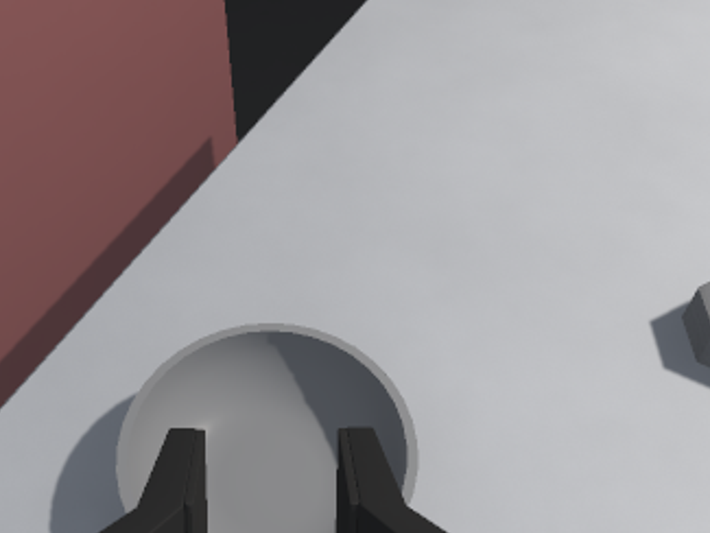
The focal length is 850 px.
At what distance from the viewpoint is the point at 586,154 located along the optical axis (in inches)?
14.07

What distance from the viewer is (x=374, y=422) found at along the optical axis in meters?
0.259

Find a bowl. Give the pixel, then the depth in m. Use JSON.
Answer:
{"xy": [267, 448], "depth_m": 0.262}

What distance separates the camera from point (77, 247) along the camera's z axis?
576 mm

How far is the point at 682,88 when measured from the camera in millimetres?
386

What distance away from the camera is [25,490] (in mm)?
253

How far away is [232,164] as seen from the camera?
1.136 ft

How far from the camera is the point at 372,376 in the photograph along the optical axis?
0.256 meters
